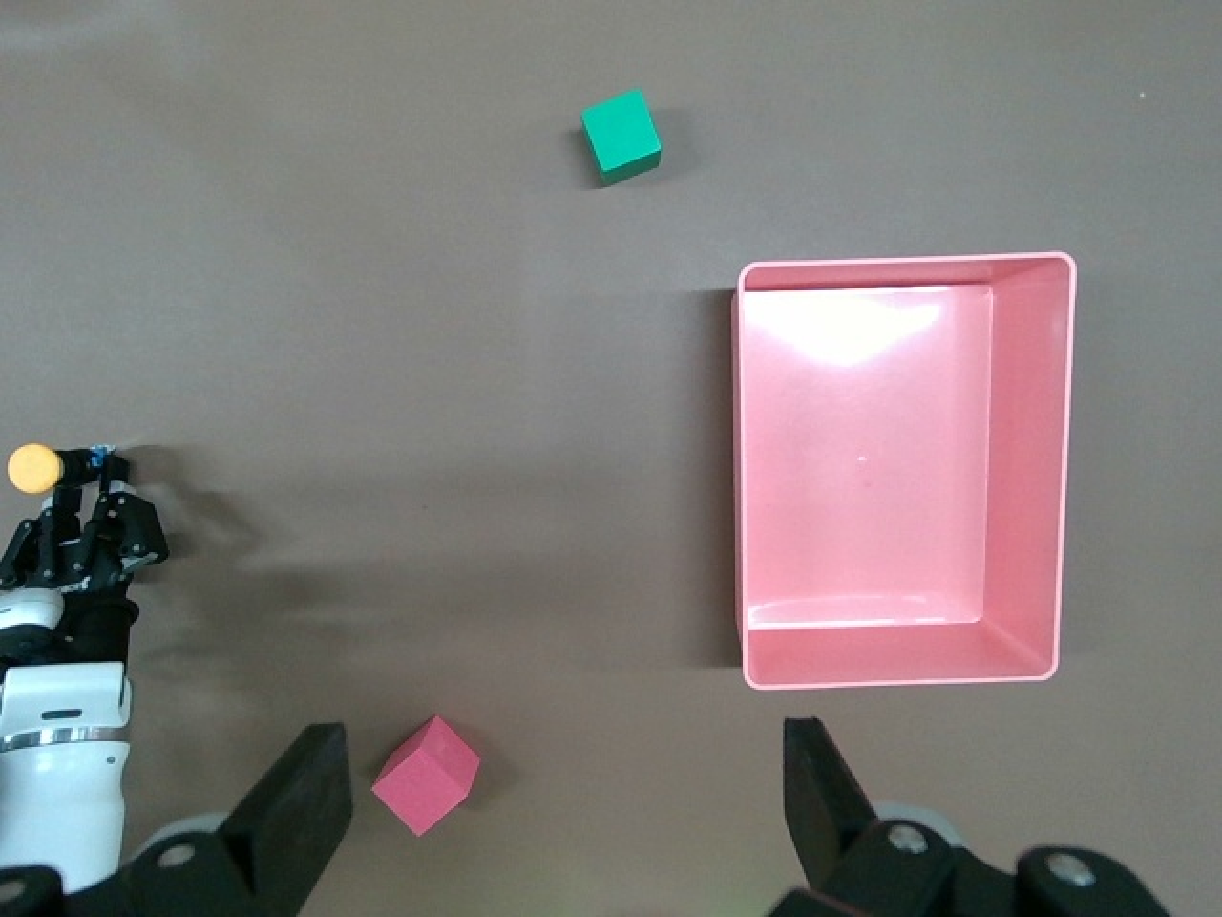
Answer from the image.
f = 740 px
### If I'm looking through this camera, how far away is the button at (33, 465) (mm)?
570 millimeters

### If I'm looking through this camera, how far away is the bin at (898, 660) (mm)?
601 millimeters

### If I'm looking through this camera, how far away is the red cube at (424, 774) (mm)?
621 millimeters

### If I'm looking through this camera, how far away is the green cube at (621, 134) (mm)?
565 millimeters

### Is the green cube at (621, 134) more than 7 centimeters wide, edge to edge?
no

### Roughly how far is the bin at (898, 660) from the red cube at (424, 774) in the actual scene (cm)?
41 centimeters

